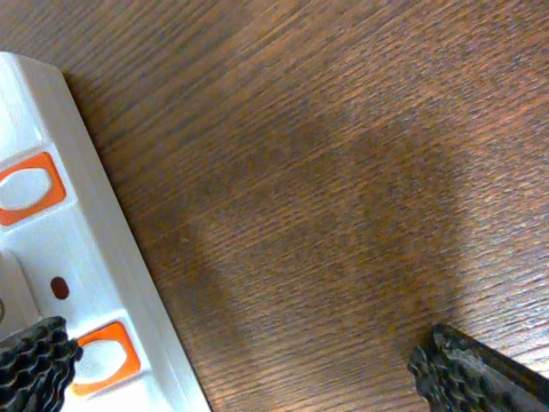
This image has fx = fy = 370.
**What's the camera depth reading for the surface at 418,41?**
3.9 inches

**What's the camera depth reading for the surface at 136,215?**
4.9 inches

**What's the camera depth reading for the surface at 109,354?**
4.0 inches

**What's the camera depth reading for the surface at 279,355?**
4.6 inches

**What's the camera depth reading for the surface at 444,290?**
4.1 inches

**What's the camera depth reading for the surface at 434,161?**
4.0 inches

